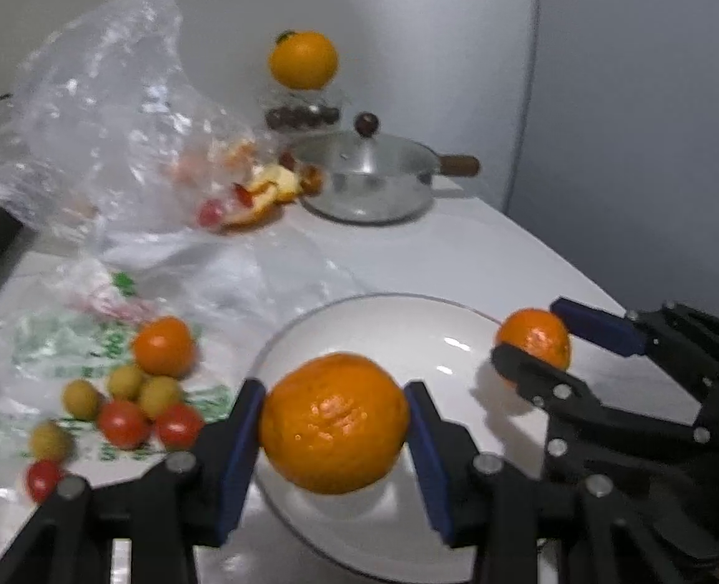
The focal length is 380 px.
In this image, the depth of the orange located at (304, 59) is roughly 0.440 m.
In this image, the depth of the white plate located at (396, 330) is roughly 0.244 m.
In this image, the depth of pixel (622, 184) is roughly 0.430 m.
In this image, the depth of pixel (514, 424) is roughly 0.199 m.
